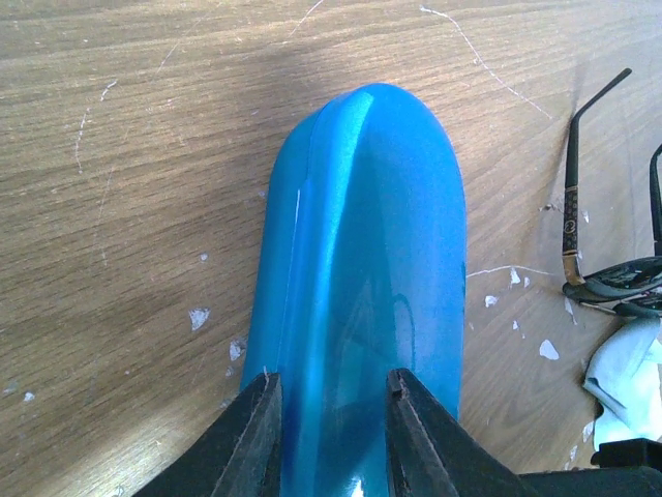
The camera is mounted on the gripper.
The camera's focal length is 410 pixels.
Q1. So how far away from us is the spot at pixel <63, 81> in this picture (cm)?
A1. It's roughly 9.6 cm from the lens.

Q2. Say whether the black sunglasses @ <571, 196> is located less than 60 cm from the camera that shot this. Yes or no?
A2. yes

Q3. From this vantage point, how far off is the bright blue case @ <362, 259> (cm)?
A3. I'd say 10.1 cm.

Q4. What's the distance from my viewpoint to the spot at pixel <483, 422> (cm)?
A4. Its depth is about 18.6 cm.

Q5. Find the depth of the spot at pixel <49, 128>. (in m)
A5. The depth is 0.094 m.

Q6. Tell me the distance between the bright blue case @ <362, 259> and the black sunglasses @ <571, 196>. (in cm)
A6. The distance is about 18.1 cm.

